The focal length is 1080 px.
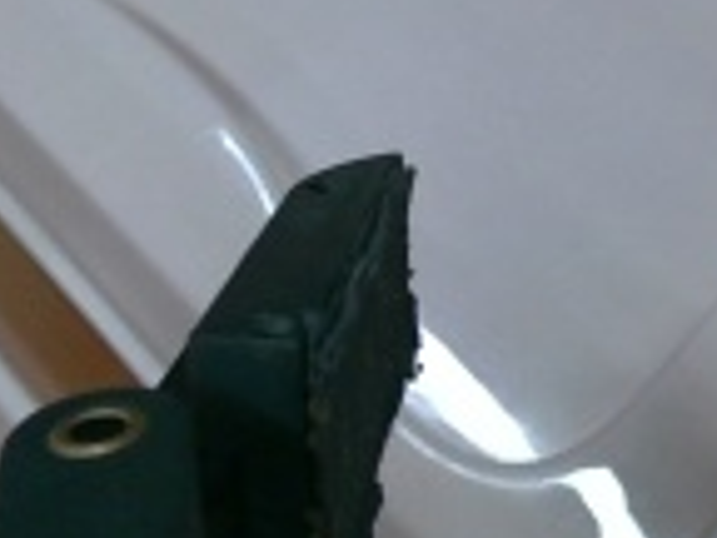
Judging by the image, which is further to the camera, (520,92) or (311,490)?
(520,92)

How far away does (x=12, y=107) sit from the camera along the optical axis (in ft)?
0.564

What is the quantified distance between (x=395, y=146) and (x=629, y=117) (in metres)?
0.037

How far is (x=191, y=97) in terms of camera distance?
17.4 centimetres

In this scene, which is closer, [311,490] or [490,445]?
[311,490]

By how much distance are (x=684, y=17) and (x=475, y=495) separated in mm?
89

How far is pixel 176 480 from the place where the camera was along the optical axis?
0.068 metres

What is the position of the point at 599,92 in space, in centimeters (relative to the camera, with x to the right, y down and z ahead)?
(3.9, -2.8, 16.9)

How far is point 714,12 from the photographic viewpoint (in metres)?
0.172

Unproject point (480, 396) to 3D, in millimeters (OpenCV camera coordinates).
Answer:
(17, 17, 148)

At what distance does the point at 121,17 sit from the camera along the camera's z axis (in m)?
0.183

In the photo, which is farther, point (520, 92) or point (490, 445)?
point (520, 92)

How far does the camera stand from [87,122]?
0.170 meters

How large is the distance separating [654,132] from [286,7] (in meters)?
0.067

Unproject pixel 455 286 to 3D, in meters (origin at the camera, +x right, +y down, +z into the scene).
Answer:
(0.014, 0.002, 0.157)

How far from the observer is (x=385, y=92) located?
175mm

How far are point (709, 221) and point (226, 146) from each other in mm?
74

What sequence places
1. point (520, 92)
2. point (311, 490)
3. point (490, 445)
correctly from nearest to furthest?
point (311, 490), point (490, 445), point (520, 92)

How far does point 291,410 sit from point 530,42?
0.116 metres

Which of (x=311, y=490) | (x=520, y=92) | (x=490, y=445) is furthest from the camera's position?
(x=520, y=92)

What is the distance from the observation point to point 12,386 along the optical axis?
0.121 m

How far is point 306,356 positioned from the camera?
7.4 centimetres
